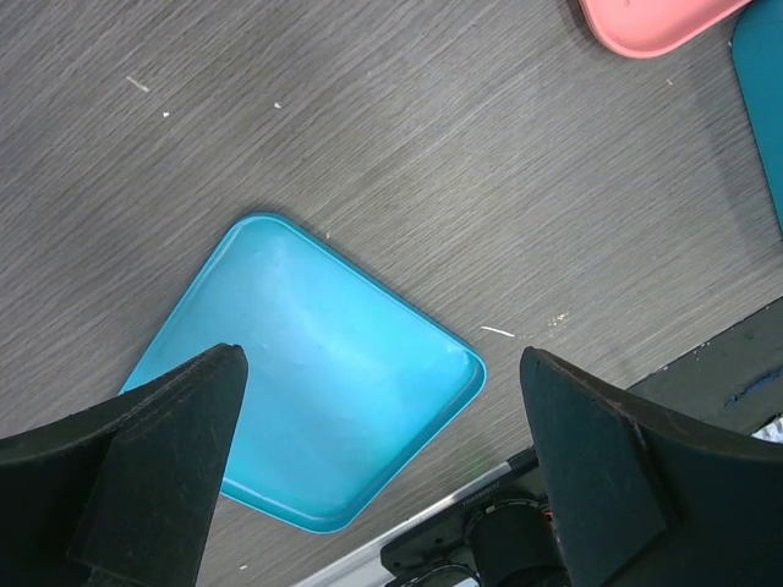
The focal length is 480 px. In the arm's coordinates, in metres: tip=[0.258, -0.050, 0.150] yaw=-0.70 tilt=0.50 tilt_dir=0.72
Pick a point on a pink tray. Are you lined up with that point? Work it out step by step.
Pink tray: at (640, 29)
Where the gripper would land: (364, 238)
Error right in the picture ≈ 0.141 m
Error up in the picture ≈ 0.108 m
Picture right, in the arm's axes = (cos(yaw), sin(yaw)) = (cos(-0.70), sin(-0.70)) = (0.765, -0.644)
Picture up, in the arm's axes = (-sin(yaw), cos(yaw)) = (0.644, 0.765)
Move = error right × picture right + error up × picture up = 0.141 × (0.765, -0.644) + 0.108 × (0.644, 0.765) = (0.177, -0.008) m
Target = tip + move = (0.258, -0.050) + (0.177, -0.008) = (0.435, -0.058) m
Length of the move = √(0.177² + (-0.008)²) = 0.177 m
Lined up (within 0.02 m)? 0.177 ≥ 0.02, so no
